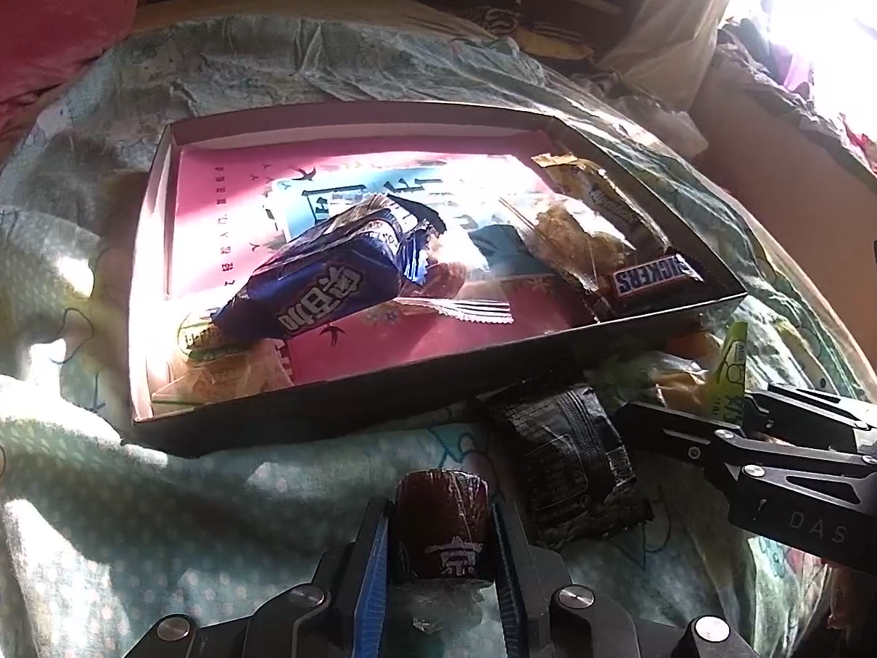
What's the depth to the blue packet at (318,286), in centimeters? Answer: 12 cm
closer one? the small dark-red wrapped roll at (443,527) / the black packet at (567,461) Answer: the small dark-red wrapped roll
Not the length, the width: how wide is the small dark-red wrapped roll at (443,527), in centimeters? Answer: 3 cm
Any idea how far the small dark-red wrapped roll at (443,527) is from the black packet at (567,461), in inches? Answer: 2 in
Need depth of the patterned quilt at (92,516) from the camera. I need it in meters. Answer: 0.10 m
